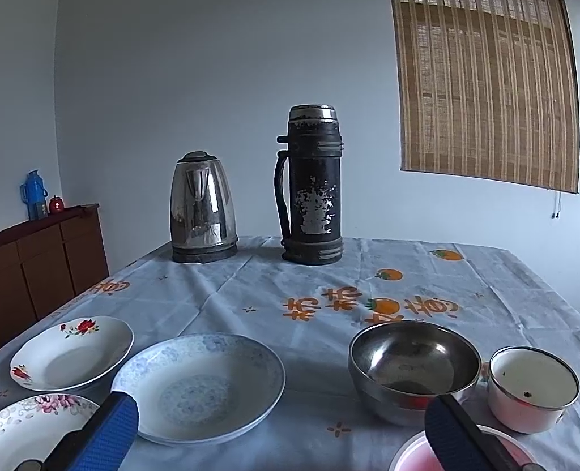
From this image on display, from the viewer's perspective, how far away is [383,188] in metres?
1.921

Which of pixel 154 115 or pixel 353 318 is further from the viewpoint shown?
pixel 154 115

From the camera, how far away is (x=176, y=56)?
6.523ft

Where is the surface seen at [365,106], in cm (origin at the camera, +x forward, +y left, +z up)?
(183.0, -41.8, 73.5)

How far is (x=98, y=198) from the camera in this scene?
2.393 metres

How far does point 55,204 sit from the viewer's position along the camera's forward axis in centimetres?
216.2

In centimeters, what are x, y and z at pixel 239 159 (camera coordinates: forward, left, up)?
(206.6, 29.8, 46.7)

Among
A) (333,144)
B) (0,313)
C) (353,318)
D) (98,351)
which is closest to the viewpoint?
(98,351)

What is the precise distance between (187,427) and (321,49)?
1.996m

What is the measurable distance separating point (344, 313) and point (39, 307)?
216.6 centimetres

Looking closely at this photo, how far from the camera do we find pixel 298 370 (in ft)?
1.210

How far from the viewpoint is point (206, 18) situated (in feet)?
6.182

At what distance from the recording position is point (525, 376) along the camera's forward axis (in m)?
0.298

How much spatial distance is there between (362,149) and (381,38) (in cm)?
68.2

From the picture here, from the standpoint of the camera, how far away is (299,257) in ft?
2.396

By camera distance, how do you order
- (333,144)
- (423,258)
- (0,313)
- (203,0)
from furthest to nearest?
(203,0) → (0,313) → (423,258) → (333,144)

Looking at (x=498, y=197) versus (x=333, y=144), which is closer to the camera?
(x=333, y=144)

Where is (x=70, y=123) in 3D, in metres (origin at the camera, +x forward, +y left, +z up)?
(2.307, 1.729, 0.982)

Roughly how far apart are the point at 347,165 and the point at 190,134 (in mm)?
990

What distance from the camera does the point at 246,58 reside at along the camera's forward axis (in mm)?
1902

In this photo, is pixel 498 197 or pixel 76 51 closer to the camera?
pixel 498 197

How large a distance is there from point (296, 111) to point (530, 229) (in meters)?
1.780

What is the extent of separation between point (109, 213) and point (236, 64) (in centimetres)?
142.7
